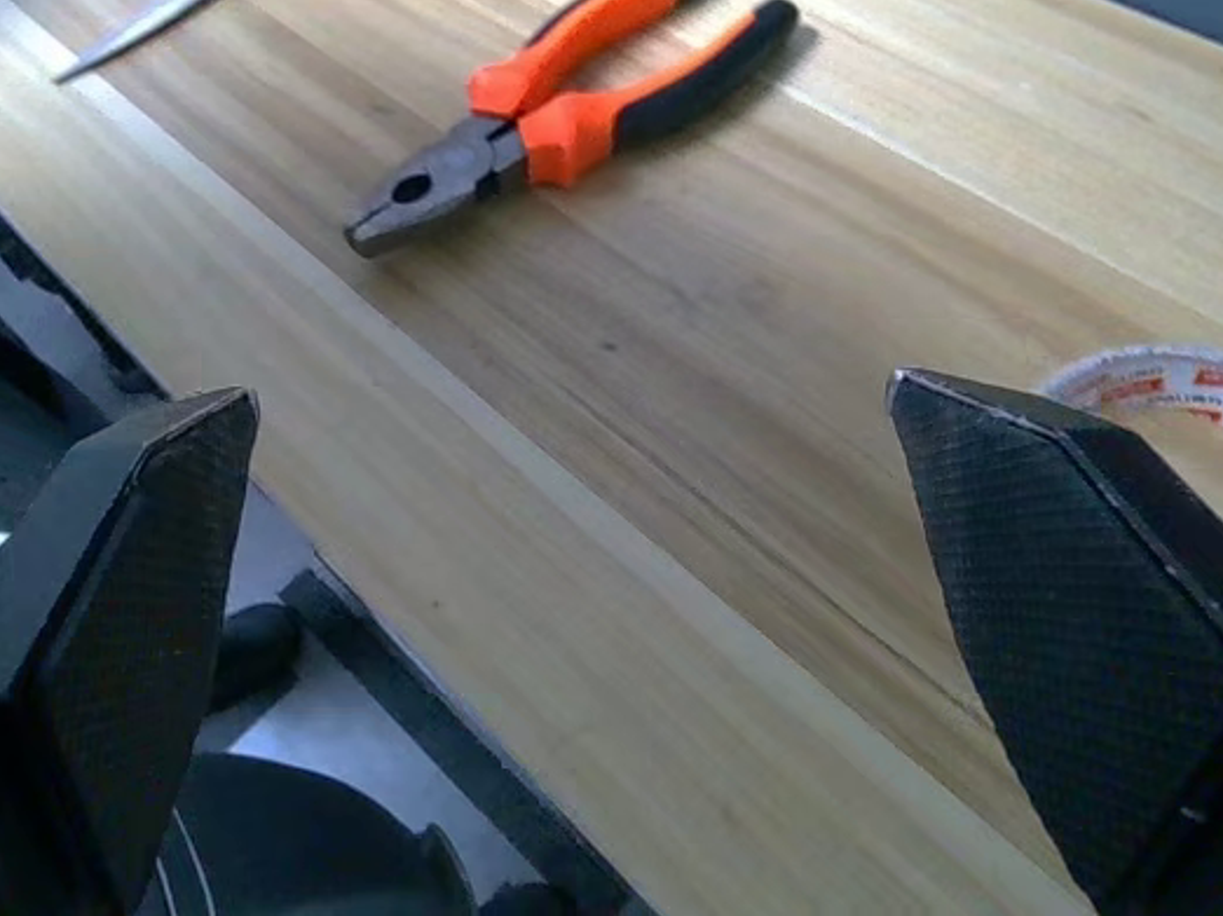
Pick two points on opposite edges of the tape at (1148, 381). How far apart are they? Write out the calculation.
Physical span ≈ 1.5 cm
Opposite edges: (1144, 409), (1155, 344)
Apparent span = sqrt((1155 - 1144)^2 + (409 - 344)^2) = 66 px
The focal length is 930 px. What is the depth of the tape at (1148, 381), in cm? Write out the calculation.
Depth = focal length * physical span / apparent span = 930 * 1.5 / 66 = 21.1 cm
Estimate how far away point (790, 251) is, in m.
0.239
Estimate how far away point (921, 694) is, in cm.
17.5
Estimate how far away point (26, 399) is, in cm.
41.5
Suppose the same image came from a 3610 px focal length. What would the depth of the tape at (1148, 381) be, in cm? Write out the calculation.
Depth = focal length * physical span / apparent span = 3610 * 1.5 / 66 = 82.0 cm
